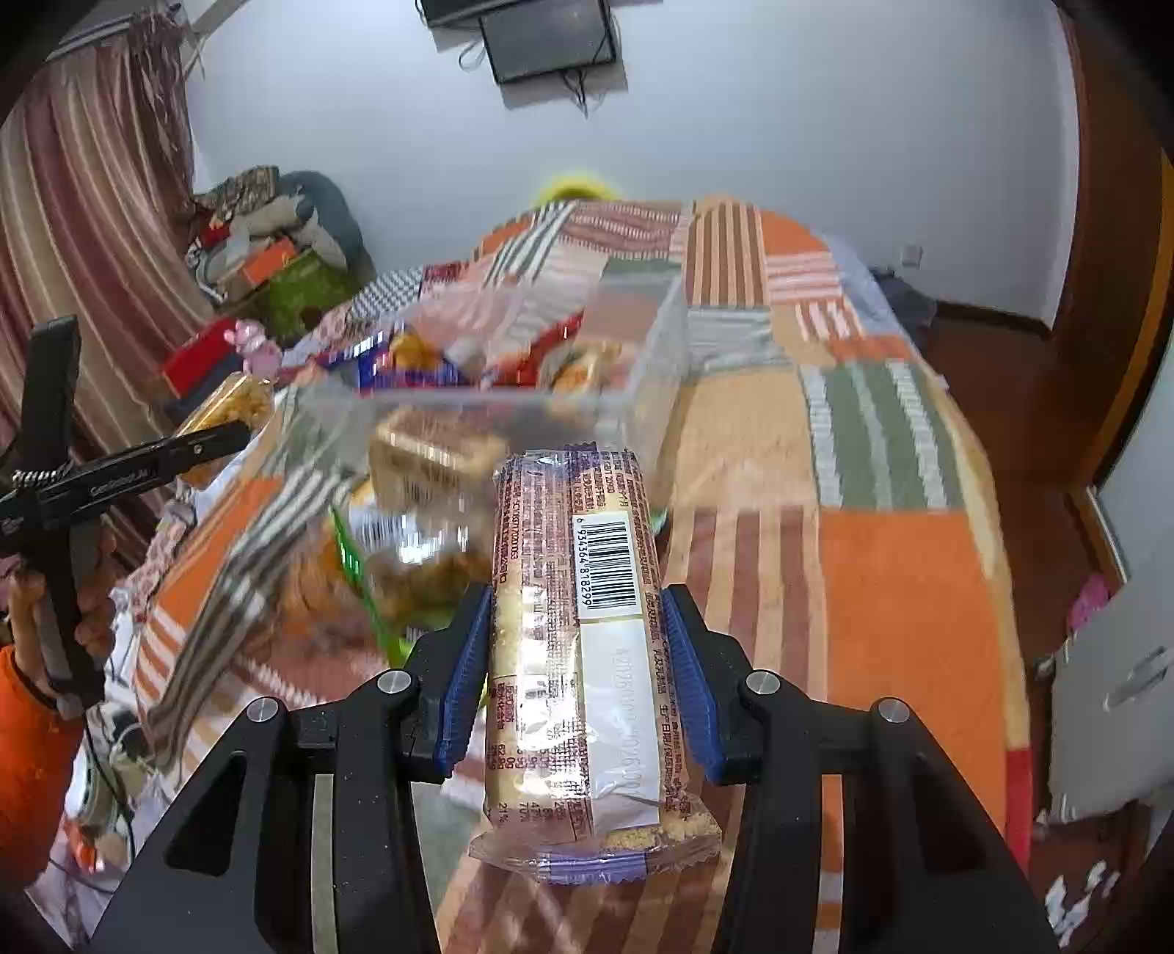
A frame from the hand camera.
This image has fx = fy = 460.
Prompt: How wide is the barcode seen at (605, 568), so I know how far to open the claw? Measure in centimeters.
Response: approximately 1.4 cm

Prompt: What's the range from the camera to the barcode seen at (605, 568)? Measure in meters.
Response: approximately 0.109 m

